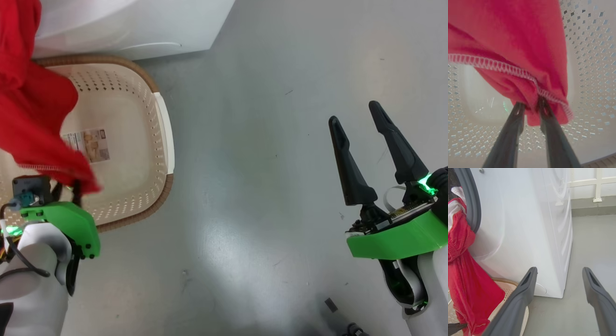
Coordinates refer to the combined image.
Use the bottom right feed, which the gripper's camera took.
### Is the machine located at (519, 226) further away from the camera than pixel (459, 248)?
no

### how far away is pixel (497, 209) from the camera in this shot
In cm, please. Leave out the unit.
25.2

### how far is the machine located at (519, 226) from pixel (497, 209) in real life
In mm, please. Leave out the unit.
57

